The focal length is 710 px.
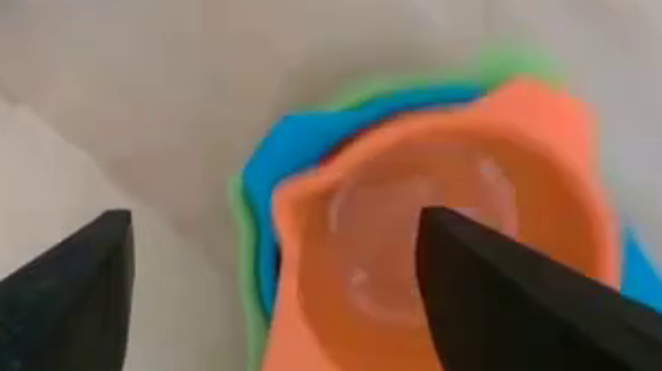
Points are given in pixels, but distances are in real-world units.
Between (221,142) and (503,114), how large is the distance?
0.068 m

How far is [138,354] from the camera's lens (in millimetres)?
185

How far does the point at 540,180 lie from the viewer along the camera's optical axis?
0.152 m

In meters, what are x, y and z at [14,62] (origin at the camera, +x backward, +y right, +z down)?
(-0.159, -0.077, -0.030)

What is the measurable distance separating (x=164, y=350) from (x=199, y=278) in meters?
0.022

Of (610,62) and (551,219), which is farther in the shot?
(610,62)

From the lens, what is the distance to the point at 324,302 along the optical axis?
153 millimetres

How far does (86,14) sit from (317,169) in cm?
7.1

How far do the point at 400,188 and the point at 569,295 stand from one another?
84 millimetres

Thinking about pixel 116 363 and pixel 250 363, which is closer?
pixel 116 363

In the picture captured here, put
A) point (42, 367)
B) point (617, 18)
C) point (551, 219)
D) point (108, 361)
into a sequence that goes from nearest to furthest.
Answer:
point (42, 367)
point (108, 361)
point (551, 219)
point (617, 18)

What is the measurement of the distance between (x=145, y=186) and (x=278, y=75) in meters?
0.043

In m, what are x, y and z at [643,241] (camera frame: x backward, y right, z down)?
(-0.194, 0.076, 0.013)

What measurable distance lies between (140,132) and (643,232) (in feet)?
0.418

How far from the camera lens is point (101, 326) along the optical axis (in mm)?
83

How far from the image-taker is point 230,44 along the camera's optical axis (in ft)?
0.543

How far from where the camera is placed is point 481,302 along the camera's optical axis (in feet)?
0.298

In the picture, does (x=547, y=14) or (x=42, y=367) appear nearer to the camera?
(x=42, y=367)

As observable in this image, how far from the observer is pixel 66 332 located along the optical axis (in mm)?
69

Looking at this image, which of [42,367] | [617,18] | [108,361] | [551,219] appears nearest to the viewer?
[42,367]

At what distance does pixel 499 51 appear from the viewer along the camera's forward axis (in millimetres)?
175

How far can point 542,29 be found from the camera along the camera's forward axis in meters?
0.175

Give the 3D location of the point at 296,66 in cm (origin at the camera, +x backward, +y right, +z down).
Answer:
(-16.9, -0.9, -2.9)
